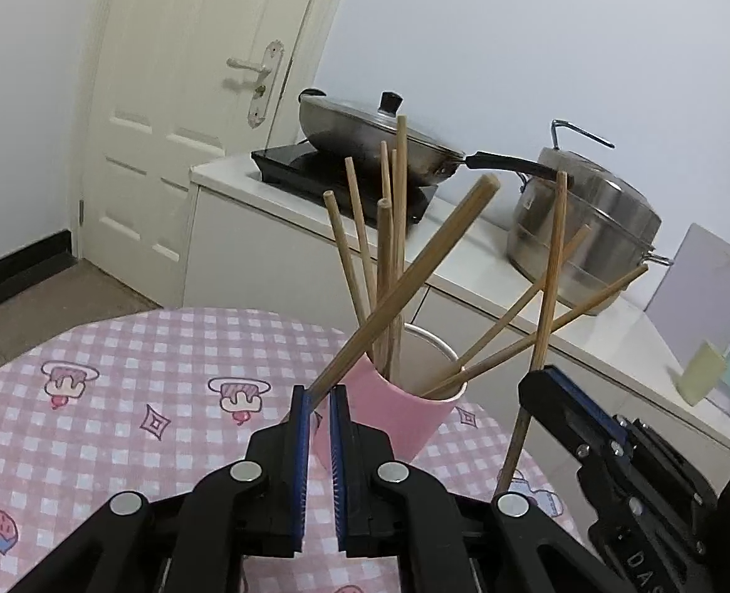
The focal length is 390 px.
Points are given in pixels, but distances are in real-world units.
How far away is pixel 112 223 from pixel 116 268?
7.81 inches

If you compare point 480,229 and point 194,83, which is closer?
point 480,229

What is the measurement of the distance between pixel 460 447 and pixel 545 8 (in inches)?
37.96

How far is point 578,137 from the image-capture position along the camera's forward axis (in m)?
0.790

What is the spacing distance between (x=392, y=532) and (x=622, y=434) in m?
0.120

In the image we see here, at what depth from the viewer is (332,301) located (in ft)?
1.849

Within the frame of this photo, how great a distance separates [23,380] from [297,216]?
0.399 meters

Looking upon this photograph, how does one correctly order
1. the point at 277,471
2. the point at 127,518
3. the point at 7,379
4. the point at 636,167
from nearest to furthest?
1. the point at 127,518
2. the point at 277,471
3. the point at 7,379
4. the point at 636,167

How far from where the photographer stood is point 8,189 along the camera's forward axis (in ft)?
3.083

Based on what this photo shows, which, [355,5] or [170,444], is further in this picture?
[355,5]

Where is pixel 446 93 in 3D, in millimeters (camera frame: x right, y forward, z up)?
(208, 835, 486)

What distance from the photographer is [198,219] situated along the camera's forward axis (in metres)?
0.567

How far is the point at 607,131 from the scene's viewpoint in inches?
29.91

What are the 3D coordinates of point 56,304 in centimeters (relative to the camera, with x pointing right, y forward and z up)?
(-115.4, 112.7, -2.9)

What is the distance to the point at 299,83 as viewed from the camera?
0.896 meters

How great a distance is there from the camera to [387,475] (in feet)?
0.256

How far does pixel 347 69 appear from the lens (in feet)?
2.833

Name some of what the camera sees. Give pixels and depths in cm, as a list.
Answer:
- steel steamer pot [608, 236]: 55.0 cm
- lidded pan [366, 133]: 56.1 cm
- pink cup [388, 414]: 23.6 cm
- white counter [598, 339]: 55.8 cm
- cream door [191, 101]: 99.1 cm
- pink checked cloth [97, 446]: 21.3 cm
